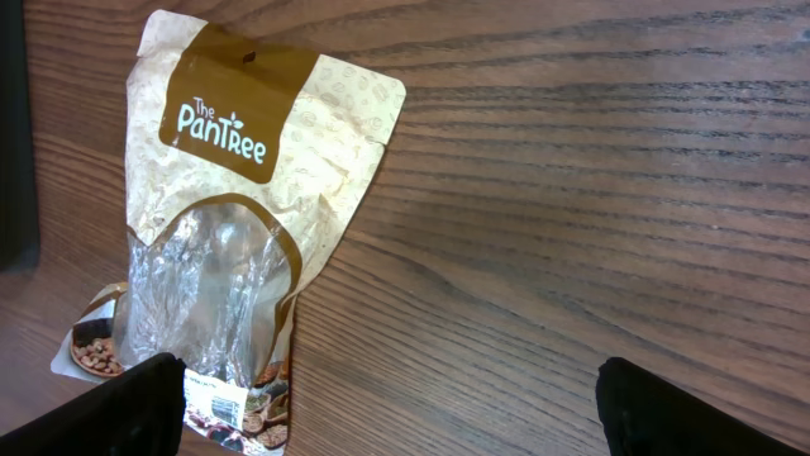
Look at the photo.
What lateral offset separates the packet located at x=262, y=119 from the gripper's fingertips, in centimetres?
6.3 cm to the left to line up with the packet located at x=262, y=119.
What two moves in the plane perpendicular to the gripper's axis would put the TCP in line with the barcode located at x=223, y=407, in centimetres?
To center the barcode located at x=223, y=407 on the tool axis, the gripper moves 9.4 cm to the left and 10.5 cm down.
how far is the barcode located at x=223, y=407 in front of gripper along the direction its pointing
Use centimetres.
8.4 cm along the approach axis.
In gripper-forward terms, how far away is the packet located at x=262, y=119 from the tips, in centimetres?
11.3 cm in the pointing direction.
